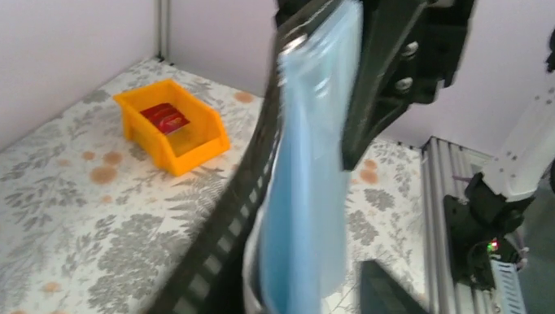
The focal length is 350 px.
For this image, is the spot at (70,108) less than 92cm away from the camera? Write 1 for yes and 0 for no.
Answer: 1
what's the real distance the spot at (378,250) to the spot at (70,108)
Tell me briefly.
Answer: Looks like 62.4cm.
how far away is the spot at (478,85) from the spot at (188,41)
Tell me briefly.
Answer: approx 70.0cm
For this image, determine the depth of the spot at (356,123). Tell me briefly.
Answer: Around 14.1cm.
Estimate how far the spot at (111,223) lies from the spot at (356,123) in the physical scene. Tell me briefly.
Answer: The distance is about 47.8cm.
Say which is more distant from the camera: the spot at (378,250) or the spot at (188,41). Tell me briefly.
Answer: The spot at (188,41) is farther.
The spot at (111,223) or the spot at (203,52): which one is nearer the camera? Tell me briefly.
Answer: The spot at (111,223).
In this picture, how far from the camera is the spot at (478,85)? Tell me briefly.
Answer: Close to 76.2cm.
